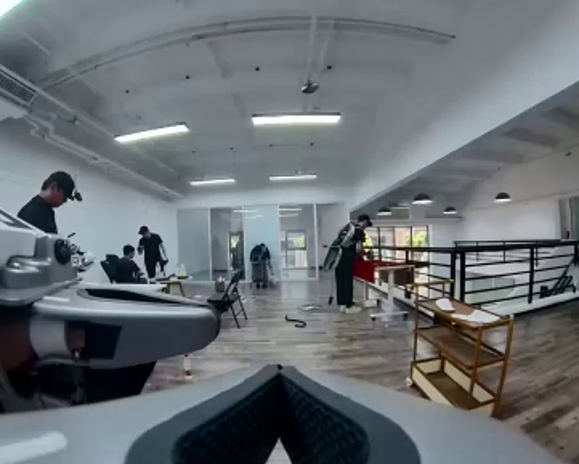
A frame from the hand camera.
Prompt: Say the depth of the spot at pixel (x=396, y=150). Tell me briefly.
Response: From where the picture was taken, the spot at pixel (x=396, y=150) is about 13.3ft away.

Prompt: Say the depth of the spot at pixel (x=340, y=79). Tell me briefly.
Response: From where the picture was taken, the spot at pixel (x=340, y=79) is about 11.4ft away.

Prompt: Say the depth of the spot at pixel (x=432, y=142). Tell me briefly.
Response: From where the picture was taken, the spot at pixel (x=432, y=142) is about 9.6ft away.

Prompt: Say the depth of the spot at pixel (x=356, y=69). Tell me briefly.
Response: From where the picture was taken, the spot at pixel (x=356, y=69) is about 10.6ft away.

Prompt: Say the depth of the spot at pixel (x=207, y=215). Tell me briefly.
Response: From where the picture was taken, the spot at pixel (x=207, y=215) is about 19.9ft away.

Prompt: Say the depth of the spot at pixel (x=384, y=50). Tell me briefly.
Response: From where the picture was taken, the spot at pixel (x=384, y=50) is about 9.1ft away.

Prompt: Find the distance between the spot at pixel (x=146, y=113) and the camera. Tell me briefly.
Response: The z-distance from the camera to the spot at pixel (x=146, y=113) is 12.4ft.

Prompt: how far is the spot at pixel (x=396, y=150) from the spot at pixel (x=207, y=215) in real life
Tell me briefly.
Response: The spot at pixel (x=207, y=215) and the spot at pixel (x=396, y=150) sit about 15.1ft from each other.

